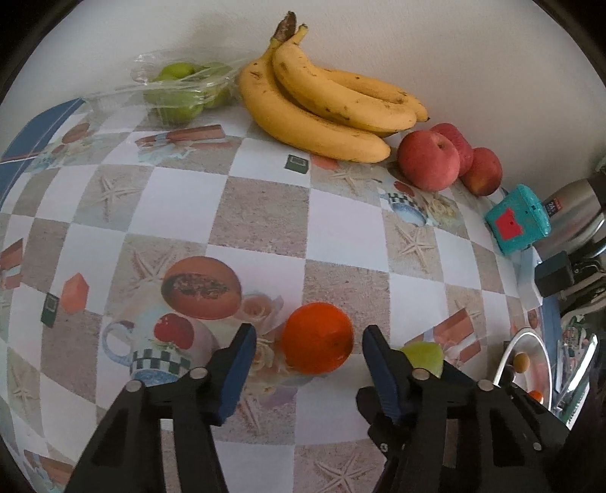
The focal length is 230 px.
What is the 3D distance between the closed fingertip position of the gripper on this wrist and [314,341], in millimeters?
21

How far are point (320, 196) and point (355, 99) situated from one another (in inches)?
3.93

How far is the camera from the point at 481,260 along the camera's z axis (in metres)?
0.226

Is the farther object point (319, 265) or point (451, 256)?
point (451, 256)

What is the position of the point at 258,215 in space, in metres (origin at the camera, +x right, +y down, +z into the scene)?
(-0.035, -0.037, 0.162)

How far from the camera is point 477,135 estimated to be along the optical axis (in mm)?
270

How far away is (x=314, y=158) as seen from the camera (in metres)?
0.203

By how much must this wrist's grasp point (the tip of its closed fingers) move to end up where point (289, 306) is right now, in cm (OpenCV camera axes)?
(-1.1, -1.0, 1.5)

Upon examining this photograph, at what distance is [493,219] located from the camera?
0.842 ft

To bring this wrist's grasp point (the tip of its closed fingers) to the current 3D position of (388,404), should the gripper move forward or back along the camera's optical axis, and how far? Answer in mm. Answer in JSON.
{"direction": "back", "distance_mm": 56}

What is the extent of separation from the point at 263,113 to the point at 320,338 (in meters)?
0.192

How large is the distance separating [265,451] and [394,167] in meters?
0.291

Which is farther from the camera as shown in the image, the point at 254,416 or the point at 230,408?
the point at 254,416

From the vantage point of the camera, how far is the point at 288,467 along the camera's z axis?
0.343 feet

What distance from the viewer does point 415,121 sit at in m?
0.196

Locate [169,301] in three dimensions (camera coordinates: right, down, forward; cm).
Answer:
(-8.6, 2.2, 12.6)

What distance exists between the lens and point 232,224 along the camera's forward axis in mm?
155

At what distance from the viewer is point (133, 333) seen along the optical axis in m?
0.111

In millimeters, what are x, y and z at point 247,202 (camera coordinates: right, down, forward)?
(-44, -48, 164)

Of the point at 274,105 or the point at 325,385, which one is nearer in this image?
the point at 325,385

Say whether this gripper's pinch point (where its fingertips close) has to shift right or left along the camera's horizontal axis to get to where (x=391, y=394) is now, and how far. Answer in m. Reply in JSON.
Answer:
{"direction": "right", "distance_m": 0.032}

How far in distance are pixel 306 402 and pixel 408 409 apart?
0.080 meters

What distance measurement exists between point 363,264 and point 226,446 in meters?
0.157

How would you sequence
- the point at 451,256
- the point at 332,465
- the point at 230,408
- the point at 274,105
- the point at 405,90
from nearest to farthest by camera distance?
the point at 230,408, the point at 332,465, the point at 274,105, the point at 451,256, the point at 405,90

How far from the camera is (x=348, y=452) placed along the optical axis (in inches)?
4.60

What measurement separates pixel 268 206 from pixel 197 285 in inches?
3.02

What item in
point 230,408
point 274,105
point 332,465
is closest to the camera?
point 230,408
